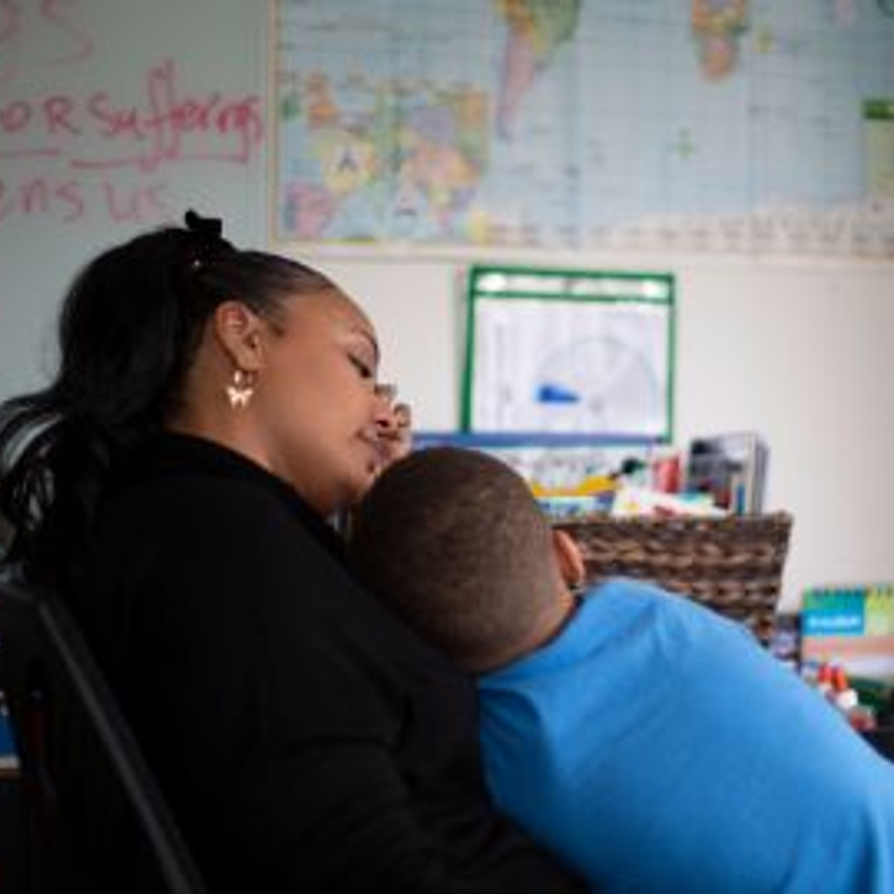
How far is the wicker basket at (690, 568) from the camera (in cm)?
227.3
